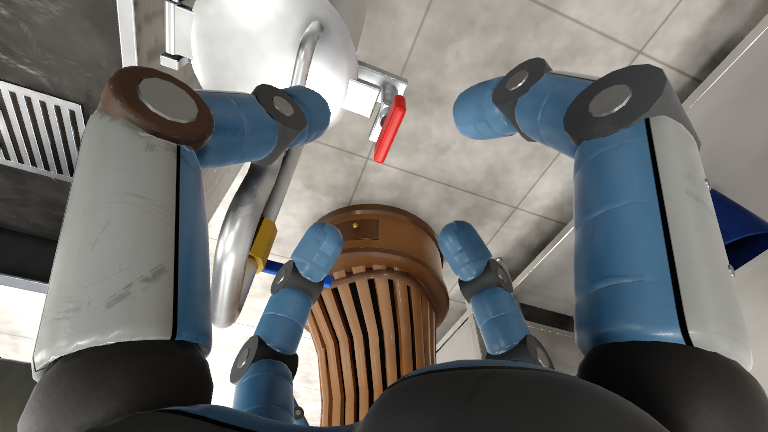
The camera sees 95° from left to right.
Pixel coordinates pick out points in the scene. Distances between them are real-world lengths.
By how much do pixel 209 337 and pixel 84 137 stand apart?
4.9 centimetres

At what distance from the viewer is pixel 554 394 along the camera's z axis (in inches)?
1.27

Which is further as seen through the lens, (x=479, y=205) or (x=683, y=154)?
(x=479, y=205)

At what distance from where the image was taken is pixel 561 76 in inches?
3.99

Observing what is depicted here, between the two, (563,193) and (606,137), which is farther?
(563,193)

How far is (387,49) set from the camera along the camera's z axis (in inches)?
39.50

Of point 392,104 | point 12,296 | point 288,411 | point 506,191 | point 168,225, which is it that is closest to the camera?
point 168,225

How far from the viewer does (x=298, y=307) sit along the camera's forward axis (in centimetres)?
17.0

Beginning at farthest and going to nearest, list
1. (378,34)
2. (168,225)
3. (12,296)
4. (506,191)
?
(12,296) > (506,191) > (378,34) > (168,225)

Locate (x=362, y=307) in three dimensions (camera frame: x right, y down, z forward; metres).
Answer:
(-0.070, 0.300, 1.168)

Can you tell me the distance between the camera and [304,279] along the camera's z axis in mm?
179

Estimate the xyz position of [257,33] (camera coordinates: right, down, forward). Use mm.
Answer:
(-83, -119, 233)

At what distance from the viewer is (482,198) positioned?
1334 mm

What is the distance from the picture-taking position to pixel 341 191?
4.341 feet

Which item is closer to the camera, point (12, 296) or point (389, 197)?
point (389, 197)

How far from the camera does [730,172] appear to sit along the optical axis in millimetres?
1012

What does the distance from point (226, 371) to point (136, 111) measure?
8.381 feet

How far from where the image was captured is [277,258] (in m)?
1.56

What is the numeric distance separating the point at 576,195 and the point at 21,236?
27.84 inches

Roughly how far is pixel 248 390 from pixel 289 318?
36mm

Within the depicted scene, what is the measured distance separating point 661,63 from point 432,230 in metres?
0.87

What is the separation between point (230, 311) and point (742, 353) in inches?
14.11

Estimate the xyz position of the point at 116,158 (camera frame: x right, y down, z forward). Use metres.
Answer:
(-0.050, -0.011, 0.066)
